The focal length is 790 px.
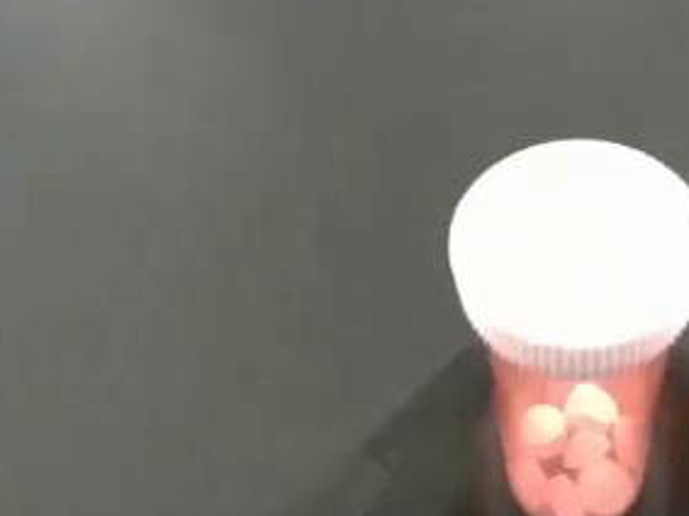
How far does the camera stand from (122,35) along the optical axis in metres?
0.262

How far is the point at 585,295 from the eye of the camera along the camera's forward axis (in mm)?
78

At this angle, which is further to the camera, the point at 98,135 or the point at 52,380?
the point at 98,135

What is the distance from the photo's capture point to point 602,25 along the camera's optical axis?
0.193m

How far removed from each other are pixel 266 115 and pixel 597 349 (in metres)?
0.153

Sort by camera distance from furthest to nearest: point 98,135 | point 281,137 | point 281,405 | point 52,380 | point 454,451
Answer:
point 98,135 > point 281,137 > point 52,380 > point 281,405 > point 454,451

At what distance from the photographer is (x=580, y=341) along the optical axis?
7.6 cm

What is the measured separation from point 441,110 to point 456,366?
0.357 ft

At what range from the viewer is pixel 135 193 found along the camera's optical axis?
0.696 ft

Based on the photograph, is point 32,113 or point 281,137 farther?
point 32,113

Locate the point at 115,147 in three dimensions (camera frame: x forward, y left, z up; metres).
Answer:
(0.227, 0.060, 0.030)

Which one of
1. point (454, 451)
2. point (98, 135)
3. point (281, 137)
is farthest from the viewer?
point (98, 135)

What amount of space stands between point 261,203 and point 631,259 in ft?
0.413

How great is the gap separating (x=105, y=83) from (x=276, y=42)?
0.173ft

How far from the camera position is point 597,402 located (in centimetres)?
8.6

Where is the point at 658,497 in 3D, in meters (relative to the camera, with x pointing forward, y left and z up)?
(0.122, -0.051, -0.039)

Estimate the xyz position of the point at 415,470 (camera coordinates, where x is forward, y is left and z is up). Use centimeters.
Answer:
(7.0, -0.6, -1.9)

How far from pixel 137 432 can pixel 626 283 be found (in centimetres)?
11.6

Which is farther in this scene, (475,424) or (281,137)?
(281,137)

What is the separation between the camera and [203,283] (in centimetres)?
18.5

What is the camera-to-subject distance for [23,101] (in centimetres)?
25.5

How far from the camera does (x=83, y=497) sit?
0.530ft

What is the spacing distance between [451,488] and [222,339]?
0.112 m
